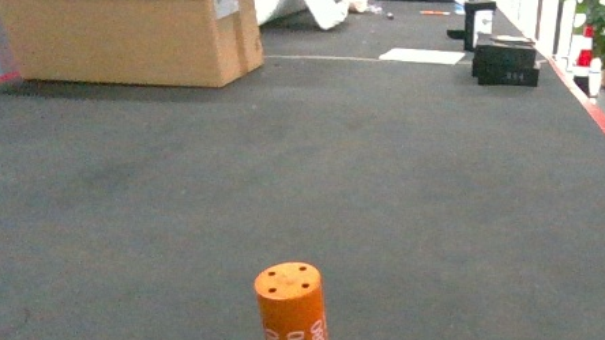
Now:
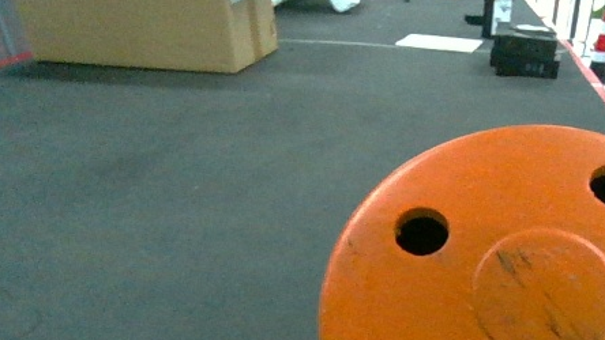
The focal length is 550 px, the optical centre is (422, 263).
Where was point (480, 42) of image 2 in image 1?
[462, 55]
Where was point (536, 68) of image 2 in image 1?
[516, 76]
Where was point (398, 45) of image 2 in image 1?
[382, 59]
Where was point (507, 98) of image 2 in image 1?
[489, 105]
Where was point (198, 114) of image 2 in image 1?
[185, 125]
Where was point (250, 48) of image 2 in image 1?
[236, 63]
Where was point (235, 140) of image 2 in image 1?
[221, 148]
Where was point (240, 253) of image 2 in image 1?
[227, 251]
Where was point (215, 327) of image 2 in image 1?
[203, 319]
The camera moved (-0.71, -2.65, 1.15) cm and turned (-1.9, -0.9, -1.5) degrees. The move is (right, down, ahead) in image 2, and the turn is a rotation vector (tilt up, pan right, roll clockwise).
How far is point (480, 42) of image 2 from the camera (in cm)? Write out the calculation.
Match in image 1: (462, 55)
Lens distortion: small
With the camera's turn undone = (462, 55) rotated by (1.9, 0.9, 1.5) degrees = (477, 35)
Parallax in y = 35 - 42 = -7 px, too small to triangulate
Depth ≈ 149.4 cm
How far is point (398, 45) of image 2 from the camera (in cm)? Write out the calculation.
Match in image 1: (382, 59)
Lens distortion: small
With the camera's turn undone = (382, 59) rotated by (1.9, 0.9, 1.5) degrees = (396, 37)
Parallax in y = 37 - 45 = -8 px, too small to triangulate
Depth ≈ 144.7 cm
